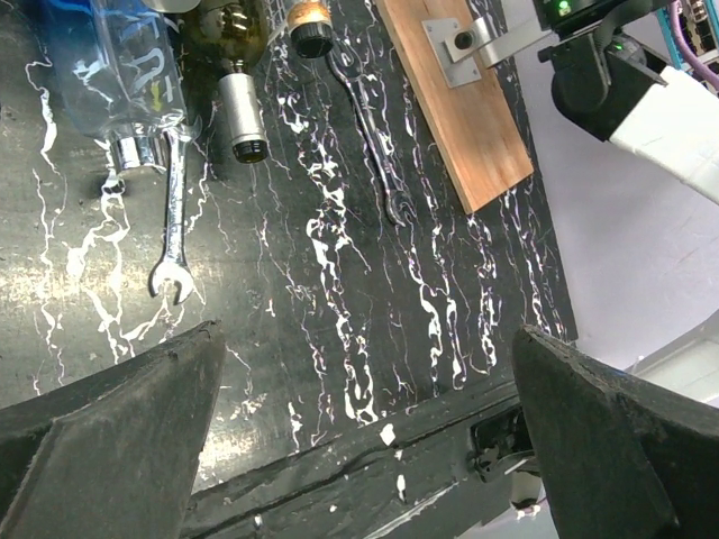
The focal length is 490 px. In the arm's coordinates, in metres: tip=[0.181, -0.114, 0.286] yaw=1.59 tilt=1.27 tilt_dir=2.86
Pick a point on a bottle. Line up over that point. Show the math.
Bottle: at (110, 47)
Spot straight below the gripper: (102, 376)
Error right in the picture ≈ -0.043 m
Error up in the picture ≈ 0.215 m
Picture right, in the arm's axes = (cos(yaw), sin(yaw)) = (cos(1.59), sin(1.59)) = (-0.019, 1.000)
Picture up, in the arm's axes = (-sin(yaw), cos(yaw)) = (-1.000, -0.019)
Move = error right * picture right + error up * picture up = -0.043 * (-0.019, 1.000) + 0.215 * (-1.000, -0.019) = (-0.214, -0.047) m
Goal = tip + move = (0.181, -0.114) + (-0.214, -0.047) = (-0.033, -0.161) m
Distance to move = sqrt((-0.214)^2 + (-0.047)^2) = 0.219 m
Already lined up (within 0.02 m)? 0.219 >= 0.02, so no
